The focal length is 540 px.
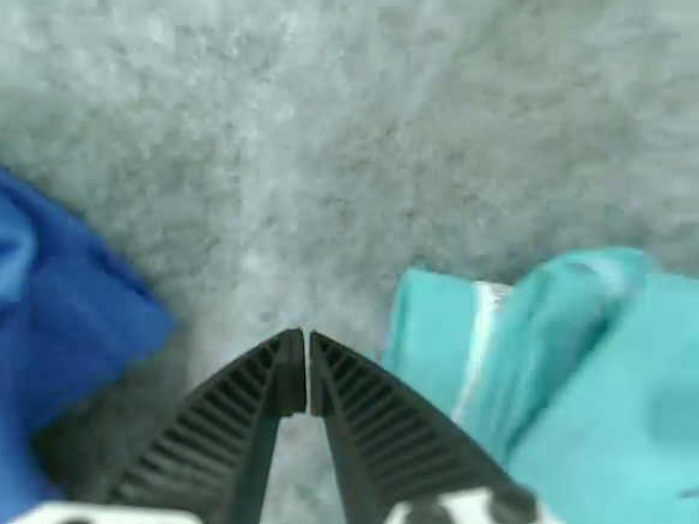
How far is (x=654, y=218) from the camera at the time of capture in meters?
0.152

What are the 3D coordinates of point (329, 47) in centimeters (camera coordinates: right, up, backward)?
(-0.5, 5.3, -13.3)

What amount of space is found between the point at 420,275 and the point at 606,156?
0.059 metres

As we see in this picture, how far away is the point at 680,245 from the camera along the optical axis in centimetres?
15.5

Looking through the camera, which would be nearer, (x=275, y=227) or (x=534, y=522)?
(x=534, y=522)

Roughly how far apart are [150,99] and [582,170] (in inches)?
4.48

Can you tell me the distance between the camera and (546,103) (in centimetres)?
14.1

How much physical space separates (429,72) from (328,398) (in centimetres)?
8.4

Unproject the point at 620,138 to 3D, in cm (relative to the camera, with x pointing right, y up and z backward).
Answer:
(7.2, 3.3, -14.5)

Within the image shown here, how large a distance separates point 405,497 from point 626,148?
0.369ft

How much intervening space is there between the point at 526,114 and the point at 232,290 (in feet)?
0.297

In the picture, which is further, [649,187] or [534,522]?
[649,187]

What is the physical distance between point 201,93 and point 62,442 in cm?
10.6

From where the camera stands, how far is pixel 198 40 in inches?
5.12

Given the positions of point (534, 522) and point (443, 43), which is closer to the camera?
point (534, 522)

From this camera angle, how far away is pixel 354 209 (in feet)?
0.474

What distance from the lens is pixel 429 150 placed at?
0.142 metres

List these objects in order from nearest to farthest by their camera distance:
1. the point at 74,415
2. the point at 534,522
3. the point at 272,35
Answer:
1. the point at 534,522
2. the point at 272,35
3. the point at 74,415

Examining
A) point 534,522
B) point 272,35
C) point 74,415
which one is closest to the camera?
point 534,522

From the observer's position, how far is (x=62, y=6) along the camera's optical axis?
0.125m

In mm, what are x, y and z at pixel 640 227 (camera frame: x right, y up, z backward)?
(81, 9, -152)

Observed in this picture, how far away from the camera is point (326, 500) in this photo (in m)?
0.166

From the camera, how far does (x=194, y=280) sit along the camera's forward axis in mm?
146
